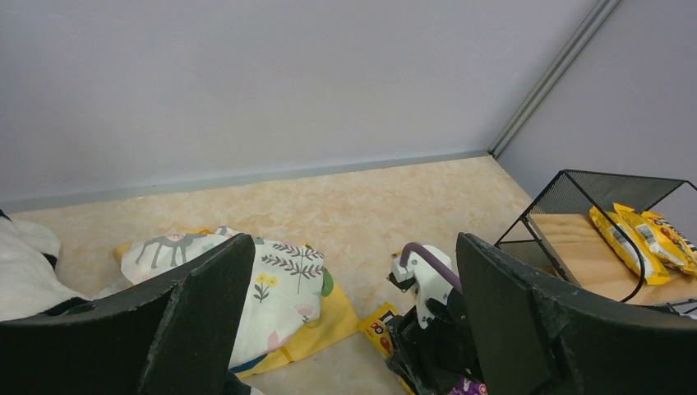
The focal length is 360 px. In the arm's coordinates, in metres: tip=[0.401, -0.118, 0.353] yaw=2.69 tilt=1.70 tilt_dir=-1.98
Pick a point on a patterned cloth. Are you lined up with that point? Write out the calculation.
Patterned cloth: pixel (283, 292)
Where the gripper would land if it went straight down: below the image
Offset right in the image ≈ -0.008 m
Offset up in the image ≈ 0.156 m
Image right, in the arm's axes = (cos(yaw), sin(yaw)) = (cos(2.69), sin(2.69)) = (-0.900, 0.436)
Image up, in the arm's axes = (-sin(yaw), cos(yaw)) = (-0.436, -0.900)
Move = offset right · image right + offset up · image up = -0.008 · (-0.900, 0.436) + 0.156 · (-0.436, -0.900) = (-0.061, -0.144) m
Target = tip + move = (0.401, -0.118) + (-0.061, -0.144) = (0.340, -0.262) m
Distance to move = √((-0.061)² + (-0.144)²) = 0.156 m
Lined up (within 0.02 m)? 0.156 ≥ 0.02, so no
